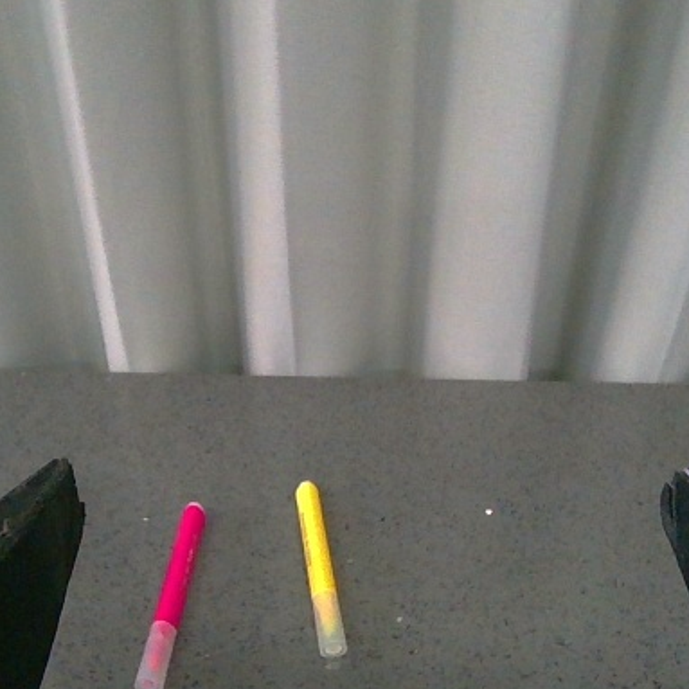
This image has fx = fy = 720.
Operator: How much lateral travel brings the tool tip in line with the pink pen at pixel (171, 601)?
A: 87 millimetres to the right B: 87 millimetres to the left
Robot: B
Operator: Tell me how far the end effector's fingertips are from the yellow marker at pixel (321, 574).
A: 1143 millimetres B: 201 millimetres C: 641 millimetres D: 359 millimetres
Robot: D
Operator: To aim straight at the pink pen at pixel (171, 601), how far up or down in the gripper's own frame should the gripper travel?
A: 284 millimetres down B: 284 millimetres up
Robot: A
